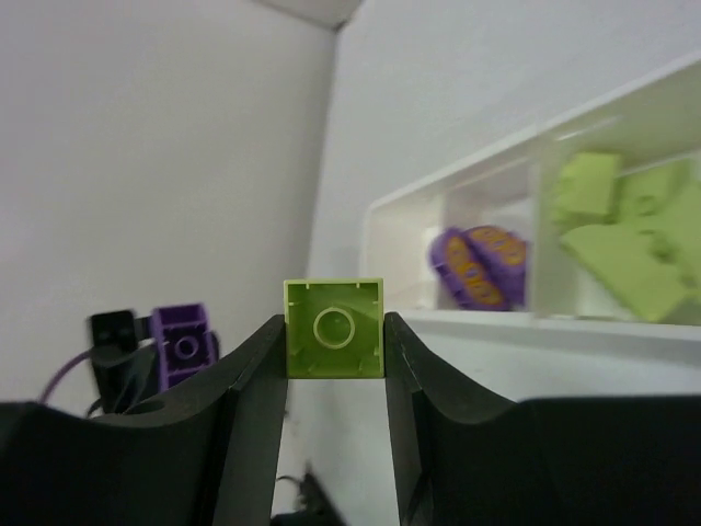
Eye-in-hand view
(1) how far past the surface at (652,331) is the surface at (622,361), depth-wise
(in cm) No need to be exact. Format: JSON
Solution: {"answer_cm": 7}
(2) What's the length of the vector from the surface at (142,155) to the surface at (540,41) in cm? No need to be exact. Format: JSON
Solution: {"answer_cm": 63}
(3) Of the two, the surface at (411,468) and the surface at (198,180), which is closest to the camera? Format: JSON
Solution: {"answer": "surface at (411,468)"}
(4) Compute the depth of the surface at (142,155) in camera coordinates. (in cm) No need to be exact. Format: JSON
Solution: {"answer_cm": 71}
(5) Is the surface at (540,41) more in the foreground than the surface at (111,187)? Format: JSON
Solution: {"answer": true}
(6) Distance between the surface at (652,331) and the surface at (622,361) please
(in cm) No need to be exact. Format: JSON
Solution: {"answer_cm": 8}
